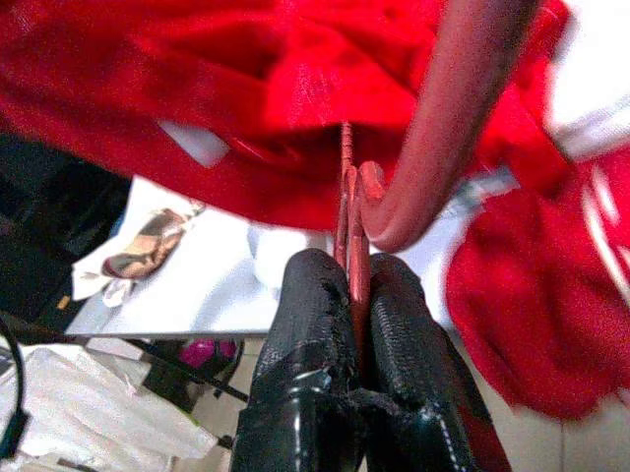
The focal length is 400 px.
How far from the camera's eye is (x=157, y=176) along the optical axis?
17.6cm

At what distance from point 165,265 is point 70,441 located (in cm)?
71.9

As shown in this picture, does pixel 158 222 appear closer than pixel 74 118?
No

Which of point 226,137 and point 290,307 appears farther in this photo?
point 226,137

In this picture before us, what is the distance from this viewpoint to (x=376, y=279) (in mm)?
79

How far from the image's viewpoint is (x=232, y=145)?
7.14 inches

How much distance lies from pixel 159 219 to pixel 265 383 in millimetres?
692

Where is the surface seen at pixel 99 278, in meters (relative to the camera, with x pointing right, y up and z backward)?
(-0.401, -0.090, -0.737)

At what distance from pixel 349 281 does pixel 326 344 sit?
0.020 metres

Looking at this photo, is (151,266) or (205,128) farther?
(151,266)

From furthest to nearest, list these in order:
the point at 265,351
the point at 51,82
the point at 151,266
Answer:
1. the point at 151,266
2. the point at 51,82
3. the point at 265,351

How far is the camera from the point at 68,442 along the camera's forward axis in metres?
1.016

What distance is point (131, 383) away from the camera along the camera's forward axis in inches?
41.66

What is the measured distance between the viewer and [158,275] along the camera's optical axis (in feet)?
2.105

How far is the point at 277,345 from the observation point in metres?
0.064

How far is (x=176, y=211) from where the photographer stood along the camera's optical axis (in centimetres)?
69.7

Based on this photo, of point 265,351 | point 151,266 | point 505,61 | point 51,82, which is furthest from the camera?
point 151,266

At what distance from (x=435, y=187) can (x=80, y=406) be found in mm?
1235

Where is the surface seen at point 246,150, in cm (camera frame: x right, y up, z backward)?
(-3.1, 3.6, -18.0)

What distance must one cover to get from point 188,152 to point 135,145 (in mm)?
22

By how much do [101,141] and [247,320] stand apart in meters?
0.196

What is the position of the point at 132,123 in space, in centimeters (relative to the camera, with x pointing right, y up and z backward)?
(-7.6, 4.4, -16.4)

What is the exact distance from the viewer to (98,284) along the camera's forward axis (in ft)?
2.427
